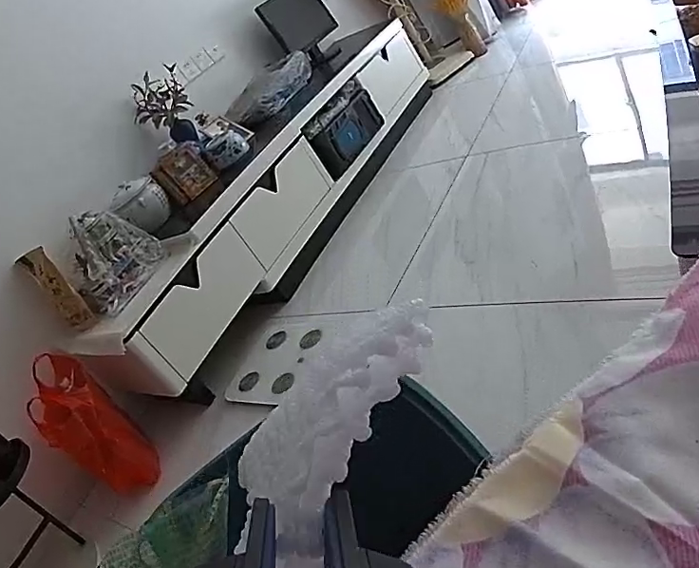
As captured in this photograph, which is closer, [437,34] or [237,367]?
[237,367]

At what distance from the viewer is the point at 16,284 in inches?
57.36

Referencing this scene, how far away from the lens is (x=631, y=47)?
6.815ft

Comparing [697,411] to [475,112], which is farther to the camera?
[475,112]

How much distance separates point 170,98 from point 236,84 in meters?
0.37

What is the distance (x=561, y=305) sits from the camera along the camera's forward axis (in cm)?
120.9

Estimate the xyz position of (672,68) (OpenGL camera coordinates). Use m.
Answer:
(0.638, 0.444, -0.972)

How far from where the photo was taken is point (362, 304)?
5.168 feet

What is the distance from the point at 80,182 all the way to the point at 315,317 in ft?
2.74

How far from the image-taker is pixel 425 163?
207.4 cm

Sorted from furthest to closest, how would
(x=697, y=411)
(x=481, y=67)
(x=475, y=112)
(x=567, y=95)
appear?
(x=481, y=67) → (x=475, y=112) → (x=567, y=95) → (x=697, y=411)

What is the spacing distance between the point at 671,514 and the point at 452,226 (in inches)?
61.78

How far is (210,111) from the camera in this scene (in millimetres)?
2041

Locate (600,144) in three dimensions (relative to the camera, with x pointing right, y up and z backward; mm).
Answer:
(765, 442, -1637)

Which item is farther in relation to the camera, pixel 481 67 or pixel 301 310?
pixel 481 67

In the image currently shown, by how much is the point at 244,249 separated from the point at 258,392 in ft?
1.42

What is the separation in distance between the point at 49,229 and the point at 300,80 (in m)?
1.10

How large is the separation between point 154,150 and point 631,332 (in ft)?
5.03

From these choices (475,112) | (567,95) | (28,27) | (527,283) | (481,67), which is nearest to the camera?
(527,283)

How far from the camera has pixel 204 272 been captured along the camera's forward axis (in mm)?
1561

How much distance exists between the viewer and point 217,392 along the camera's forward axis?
1571 millimetres

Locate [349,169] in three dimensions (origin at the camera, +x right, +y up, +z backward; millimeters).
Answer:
(2, 406, -2044)

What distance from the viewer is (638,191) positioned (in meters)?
1.38
